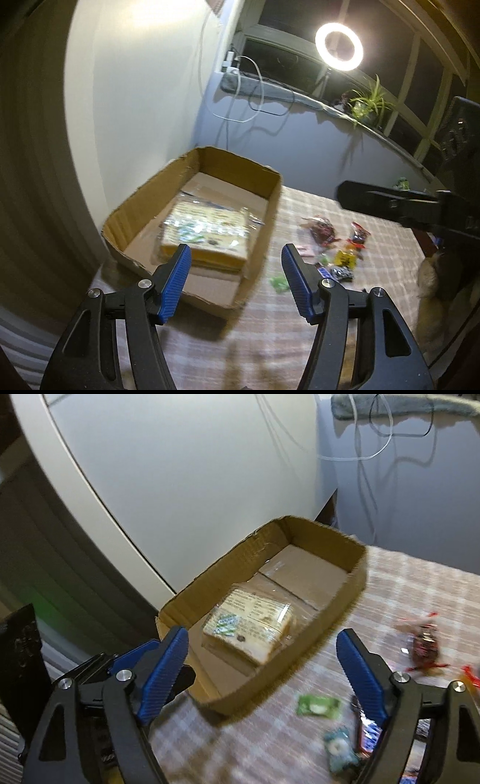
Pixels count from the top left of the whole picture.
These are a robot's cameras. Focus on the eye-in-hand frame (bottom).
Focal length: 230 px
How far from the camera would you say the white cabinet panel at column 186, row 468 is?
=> 0.299 metres
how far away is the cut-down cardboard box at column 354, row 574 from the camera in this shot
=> 0.226 metres
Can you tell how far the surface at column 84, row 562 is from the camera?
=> 0.332 metres
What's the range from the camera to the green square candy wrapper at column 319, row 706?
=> 0.205 metres
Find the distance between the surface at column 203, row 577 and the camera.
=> 0.332 metres
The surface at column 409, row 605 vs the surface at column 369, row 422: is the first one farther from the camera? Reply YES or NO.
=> NO
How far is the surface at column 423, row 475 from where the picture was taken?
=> 0.422 metres
